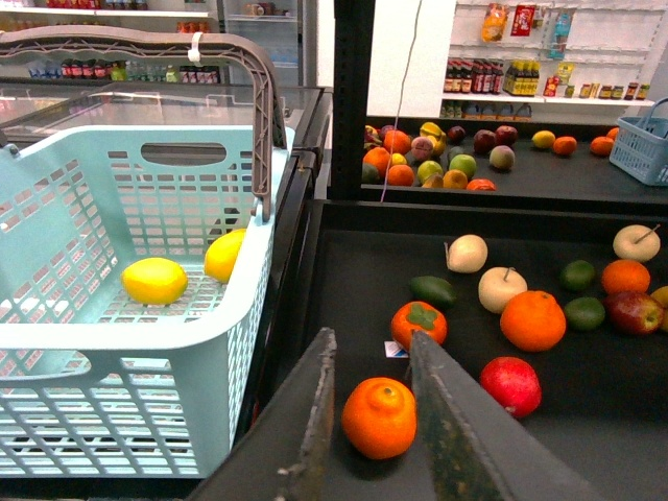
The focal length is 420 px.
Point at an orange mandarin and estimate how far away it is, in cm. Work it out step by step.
Position in the image: (378, 419)
Endpoints: (379, 377), (379, 459)
Apparent size = 459 - 377 = 82 px
Real size ≈ 9.4 cm
Depth = focal length × real size / apparent size = 420 × 9.4 / 82 = 48.1 cm
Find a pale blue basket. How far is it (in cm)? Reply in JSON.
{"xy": [126, 346], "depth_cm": 19.0}
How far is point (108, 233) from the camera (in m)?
0.54
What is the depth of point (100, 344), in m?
0.19
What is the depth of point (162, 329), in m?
0.20
